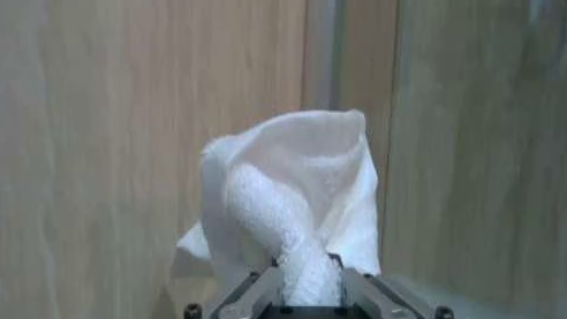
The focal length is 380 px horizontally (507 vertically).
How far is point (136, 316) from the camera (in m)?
0.289
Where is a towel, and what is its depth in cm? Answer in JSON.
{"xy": [293, 206], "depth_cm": 19.6}
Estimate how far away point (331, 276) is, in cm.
17.8
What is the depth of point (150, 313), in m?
0.301
